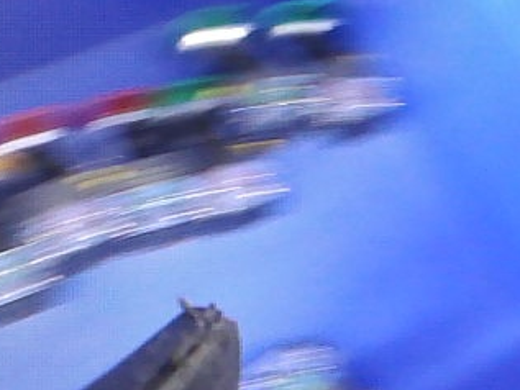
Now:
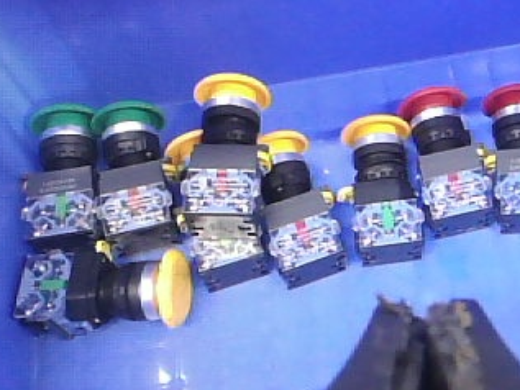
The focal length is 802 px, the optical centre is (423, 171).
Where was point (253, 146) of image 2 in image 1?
out of view
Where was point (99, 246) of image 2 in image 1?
out of view
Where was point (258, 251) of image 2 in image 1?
out of view
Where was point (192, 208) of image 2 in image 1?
out of view
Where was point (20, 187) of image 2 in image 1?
out of view
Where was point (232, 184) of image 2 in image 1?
out of view
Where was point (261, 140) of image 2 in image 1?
out of view
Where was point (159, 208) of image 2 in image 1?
out of view
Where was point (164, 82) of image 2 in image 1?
out of view
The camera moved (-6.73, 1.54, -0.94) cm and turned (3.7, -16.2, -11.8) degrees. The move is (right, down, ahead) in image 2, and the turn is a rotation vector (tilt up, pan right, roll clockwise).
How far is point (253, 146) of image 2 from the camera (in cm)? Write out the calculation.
Same point in image 1: out of view, so can't triangulate
Depth ≈ 39.4 cm
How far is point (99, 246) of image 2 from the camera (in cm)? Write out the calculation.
Same point in image 1: out of view, so can't triangulate
Depth ≈ 39.8 cm
